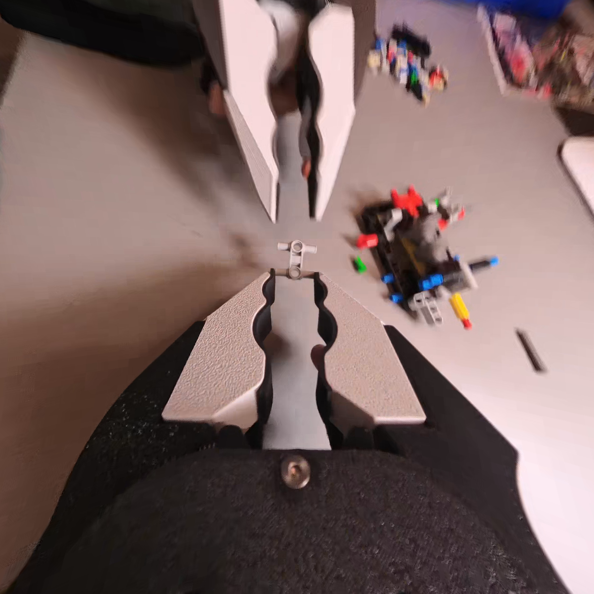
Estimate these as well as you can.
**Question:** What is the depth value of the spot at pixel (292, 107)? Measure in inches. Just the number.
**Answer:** 7.4

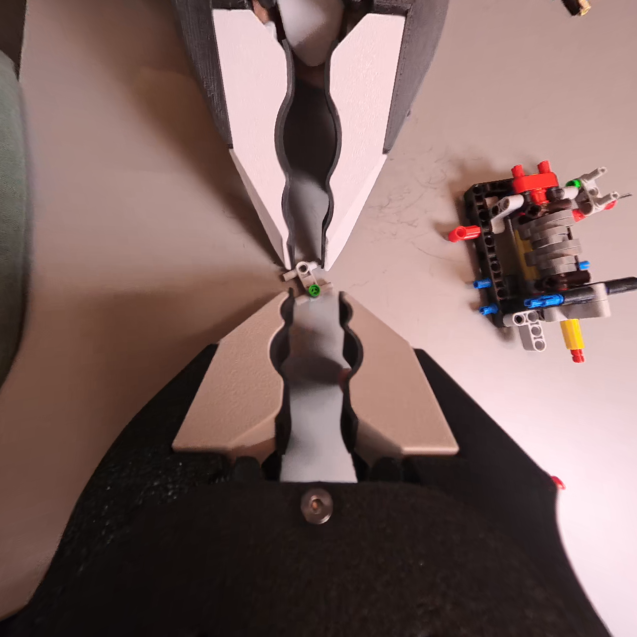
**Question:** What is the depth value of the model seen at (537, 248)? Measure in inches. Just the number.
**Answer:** 5.8

